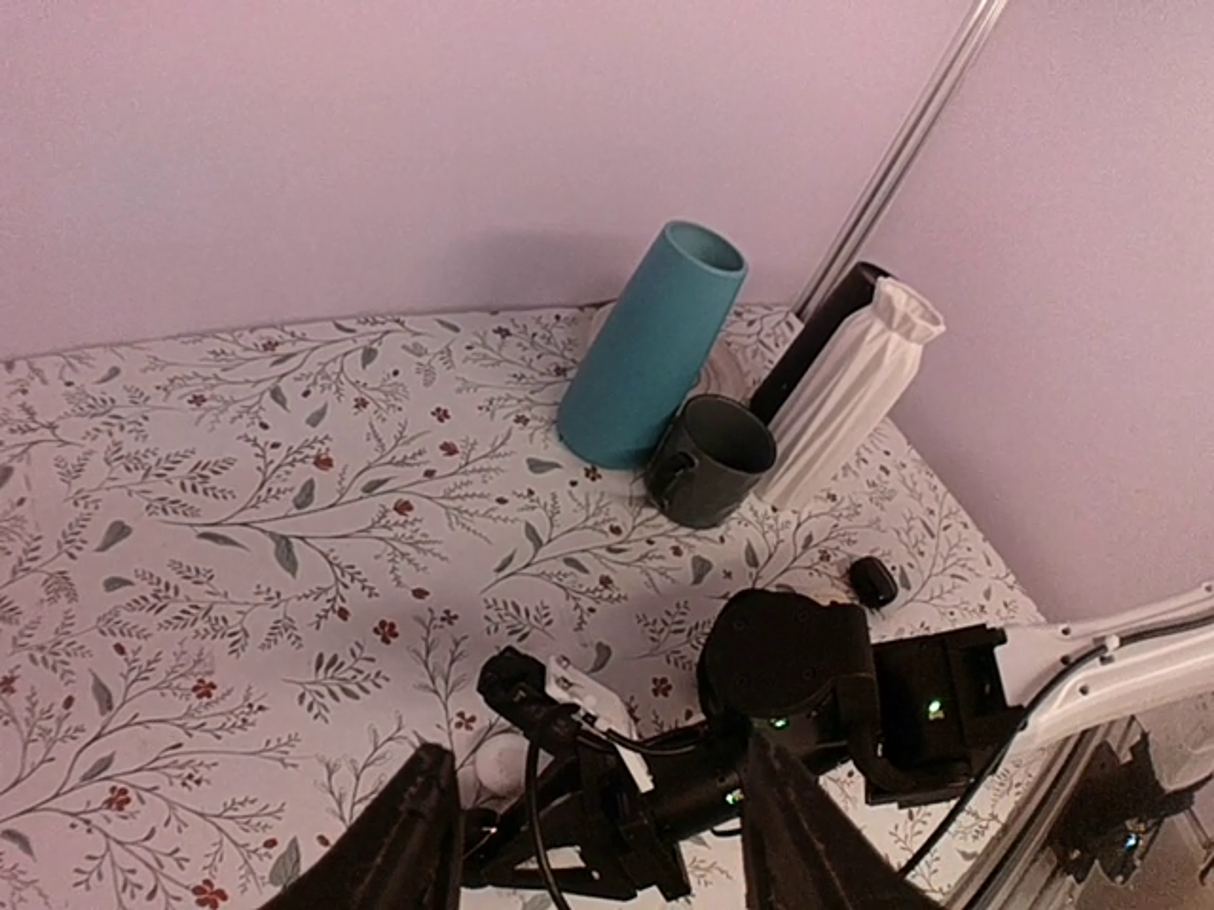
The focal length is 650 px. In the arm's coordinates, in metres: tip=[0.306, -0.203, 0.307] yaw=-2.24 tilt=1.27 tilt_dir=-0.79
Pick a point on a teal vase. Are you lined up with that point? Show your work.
Teal vase: pixel (651, 345)
Spot straight below the gripper: (409, 900)
Offset right in the image: about 0.098 m
Offset up in the image: about 0.368 m
Image right, in the arm's axes = (cos(yaw), sin(yaw)) = (cos(-2.24), sin(-2.24)) = (-0.620, -0.784)
Image up, in the arm's axes = (-sin(yaw), cos(yaw)) = (0.784, -0.620)
Move = offset right * image right + offset up * image up = 0.098 * (-0.620, -0.784) + 0.368 * (0.784, -0.620) = (0.228, -0.305) m
New position = tip + move = (0.306, -0.203) + (0.228, -0.305) = (0.534, -0.508) m
Length of the move = sqrt(0.228^2 + (-0.305)^2) = 0.381 m
Lined up (within 0.02 m)? 0.381 >= 0.02, so no
